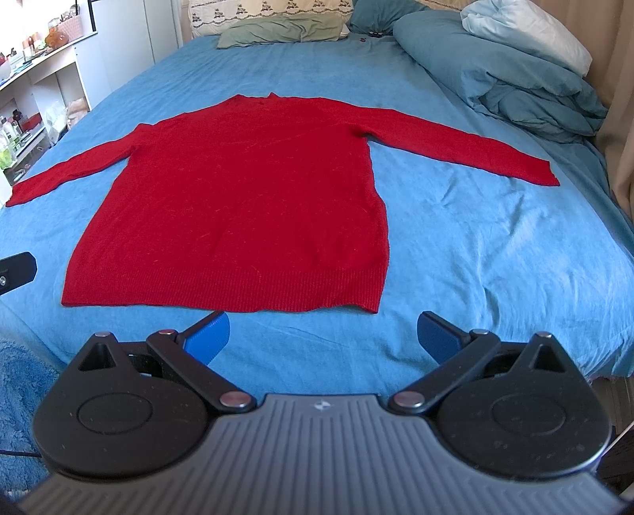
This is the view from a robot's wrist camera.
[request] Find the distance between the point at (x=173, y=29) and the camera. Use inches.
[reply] 50.2 in
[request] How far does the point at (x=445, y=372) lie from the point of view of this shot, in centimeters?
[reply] 6.7 cm
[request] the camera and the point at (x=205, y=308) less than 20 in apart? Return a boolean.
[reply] true
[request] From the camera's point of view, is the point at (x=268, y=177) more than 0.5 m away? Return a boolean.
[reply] false
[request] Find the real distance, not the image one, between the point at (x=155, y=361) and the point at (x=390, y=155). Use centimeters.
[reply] 31.3 cm
